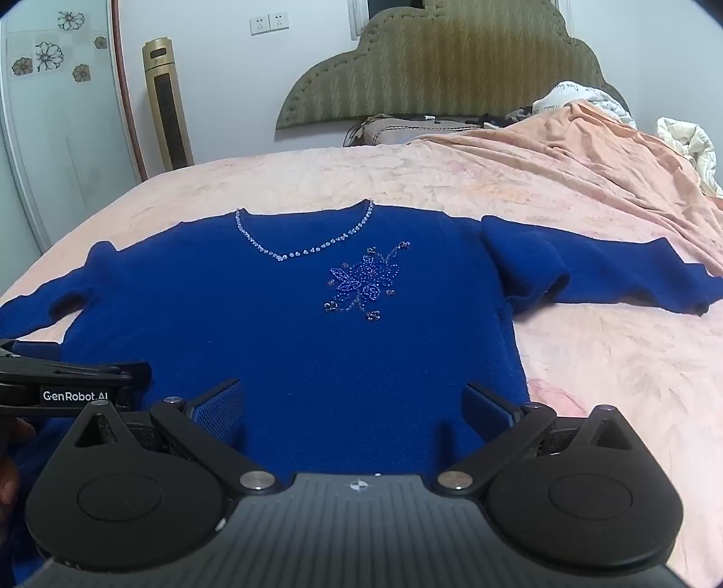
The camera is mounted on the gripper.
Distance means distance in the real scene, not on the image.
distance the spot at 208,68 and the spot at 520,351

~64.7 inches.

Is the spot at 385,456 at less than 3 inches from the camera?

No.

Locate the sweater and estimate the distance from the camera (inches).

294,326, 9.5 inches

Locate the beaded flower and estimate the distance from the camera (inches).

362,283, 11.0 inches

